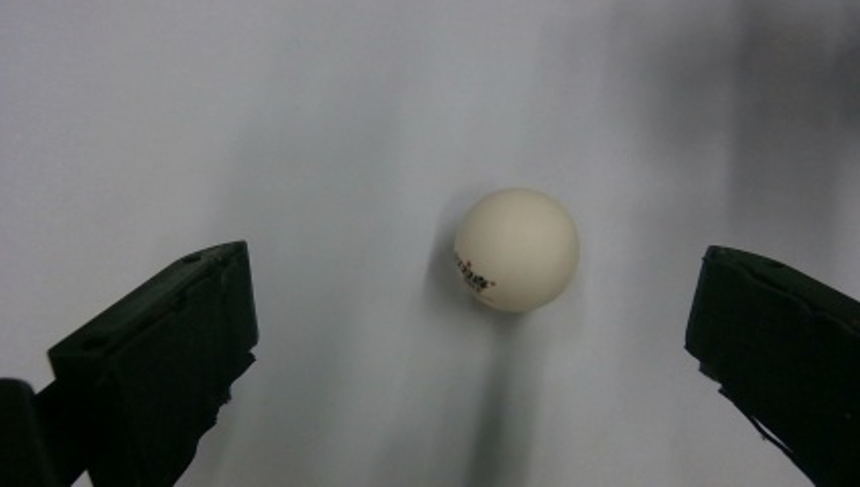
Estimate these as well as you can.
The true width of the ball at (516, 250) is 3.8 cm.
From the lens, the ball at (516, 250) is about 12.7 cm away.
